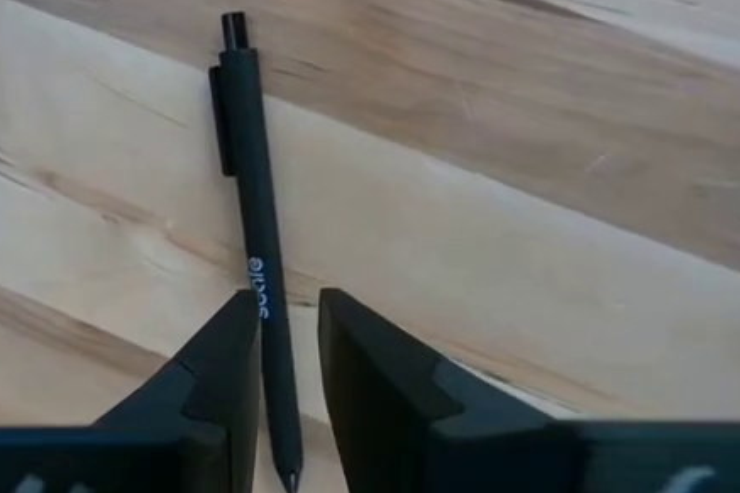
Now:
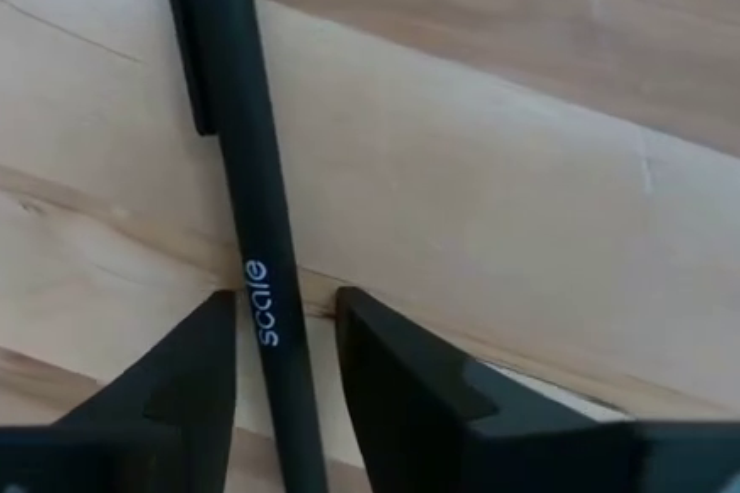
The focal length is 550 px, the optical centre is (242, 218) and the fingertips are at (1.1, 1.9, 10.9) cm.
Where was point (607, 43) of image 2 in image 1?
[477, 131]
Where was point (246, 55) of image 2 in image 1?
[256, 127]
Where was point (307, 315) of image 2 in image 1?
[289, 303]
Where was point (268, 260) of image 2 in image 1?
[264, 257]
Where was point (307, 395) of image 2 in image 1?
[287, 356]
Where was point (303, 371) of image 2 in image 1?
[286, 343]
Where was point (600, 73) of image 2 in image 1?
[474, 149]
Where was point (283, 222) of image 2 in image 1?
[275, 234]
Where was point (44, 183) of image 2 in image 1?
[120, 203]
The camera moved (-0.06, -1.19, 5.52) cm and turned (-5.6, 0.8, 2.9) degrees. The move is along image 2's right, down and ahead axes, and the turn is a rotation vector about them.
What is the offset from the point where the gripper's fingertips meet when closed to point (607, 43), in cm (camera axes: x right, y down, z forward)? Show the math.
Match in image 1: (477, 131)
Lens distortion: small
Corrected for the turn = (477, 131) rotated by (5.6, -0.8, -2.9) degrees = (467, 64)
Shift in x = 467 - 607 = -140 px
Pixels from centre = 467 - 242 = 225 px
Depth = (focal length × move right - pixels from centre × move ahead) / shift = (550 × (-0.06) - 225 × 5.52) / (-140) = (-33 - 1242) / (-140) = -1275 / (-140) = 9.1 cm
Right of the camera = (x - centre x) × depth / focal length = (607 - 242) × 9.1 / 550 = 6.0 cm
Down from the camera = (y - centre y) × depth / focal length = (43 - 218) × 9.1 / 550 = -2.9 cm
From the fingertips = (right, down, depth) - fingertips = (6.0, -2.9, 9.1) - (1.1, 1.9, 10.9) = (4.9, -4.8, -1.8) cm
Is that point where the fingertips would close? no
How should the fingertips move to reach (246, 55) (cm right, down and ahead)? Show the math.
Match in image 1: (256, 127)
Lens distortion: small, but there's too little parallax to triangulate reliably
Estimated depth ≈ 9.0 cm
Right of the camera = (x - centre x) × depth / focal length = (246 - 242) × 9.0 / 550 = 0.1 cm
Down from the camera = (y - centre y) × depth / focal length = (55 - 218) × 9.0 / 550 = -2.7 cm
From the fingertips = (right, down, depth) - fingertips = (0.1, -2.7, 9.0) - (1.1, 1.9, 10.9) = (-1.0, -4.6, -1.9) cm
Is that point where the fingertips would close? no
